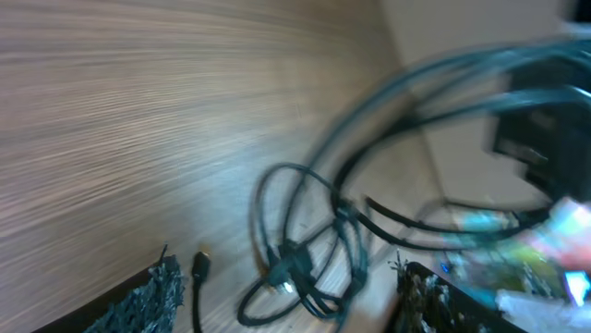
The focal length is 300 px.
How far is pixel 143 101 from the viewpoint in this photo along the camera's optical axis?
25.7 centimetres

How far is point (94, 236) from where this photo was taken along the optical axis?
21.0 centimetres

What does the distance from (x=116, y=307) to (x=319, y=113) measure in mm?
425

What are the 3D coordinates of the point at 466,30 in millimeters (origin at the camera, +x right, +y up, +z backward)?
(422, 339, -733)

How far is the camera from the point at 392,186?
614 mm

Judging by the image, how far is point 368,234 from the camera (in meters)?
0.503

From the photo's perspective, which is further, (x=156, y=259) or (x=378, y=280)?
(x=378, y=280)

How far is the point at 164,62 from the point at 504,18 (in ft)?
2.530

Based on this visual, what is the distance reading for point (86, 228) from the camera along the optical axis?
20.7 centimetres

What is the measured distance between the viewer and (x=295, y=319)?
1.099 ft

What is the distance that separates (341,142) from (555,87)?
34.5 centimetres

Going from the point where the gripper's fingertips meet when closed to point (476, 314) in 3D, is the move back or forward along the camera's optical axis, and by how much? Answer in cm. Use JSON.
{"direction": "back", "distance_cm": 3.3}

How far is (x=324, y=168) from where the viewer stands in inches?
17.40

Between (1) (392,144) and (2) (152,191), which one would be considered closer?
(2) (152,191)

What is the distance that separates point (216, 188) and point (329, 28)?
1.317 ft

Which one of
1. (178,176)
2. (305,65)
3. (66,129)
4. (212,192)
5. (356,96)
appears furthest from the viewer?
(356,96)

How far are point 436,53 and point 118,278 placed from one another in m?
0.847

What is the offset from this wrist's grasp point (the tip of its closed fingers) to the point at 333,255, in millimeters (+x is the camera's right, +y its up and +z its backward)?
(53, -88, -320)

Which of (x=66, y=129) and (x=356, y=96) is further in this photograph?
(x=356, y=96)

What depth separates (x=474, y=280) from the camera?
2220 millimetres

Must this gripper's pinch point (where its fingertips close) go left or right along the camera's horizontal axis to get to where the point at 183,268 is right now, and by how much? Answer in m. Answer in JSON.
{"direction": "left", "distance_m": 0.095}

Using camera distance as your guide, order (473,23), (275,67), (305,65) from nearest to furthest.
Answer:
(275,67), (305,65), (473,23)

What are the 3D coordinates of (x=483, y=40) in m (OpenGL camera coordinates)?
(0.455, 0.309, -0.721)

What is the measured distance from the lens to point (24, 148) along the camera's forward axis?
0.191m

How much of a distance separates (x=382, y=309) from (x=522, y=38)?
26.75 inches

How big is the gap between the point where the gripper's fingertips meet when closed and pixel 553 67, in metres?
0.174

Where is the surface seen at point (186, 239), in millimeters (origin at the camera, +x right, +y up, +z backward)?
(-95, -62, -260)
